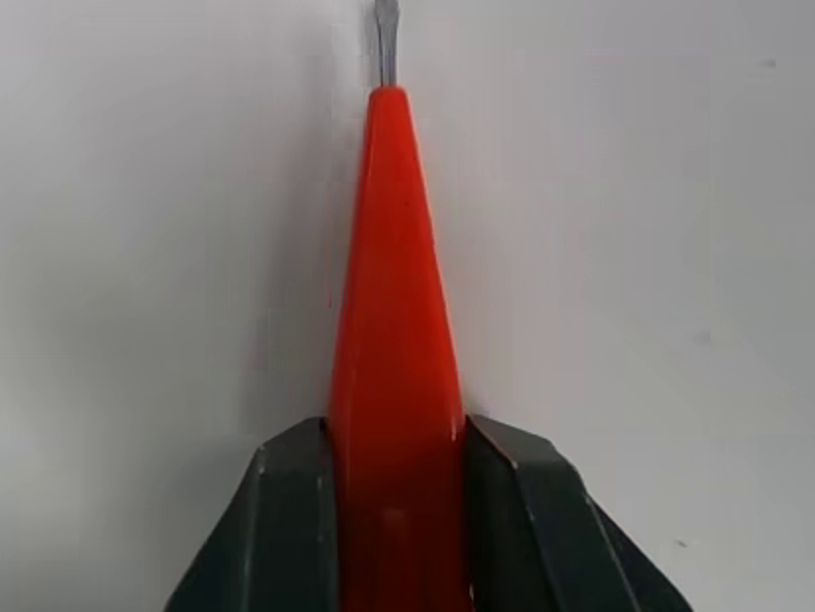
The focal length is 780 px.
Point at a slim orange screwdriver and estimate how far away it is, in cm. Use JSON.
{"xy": [397, 423], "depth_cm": 8.8}
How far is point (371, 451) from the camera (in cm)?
8.7
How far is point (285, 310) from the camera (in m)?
0.106
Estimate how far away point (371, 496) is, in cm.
8.7
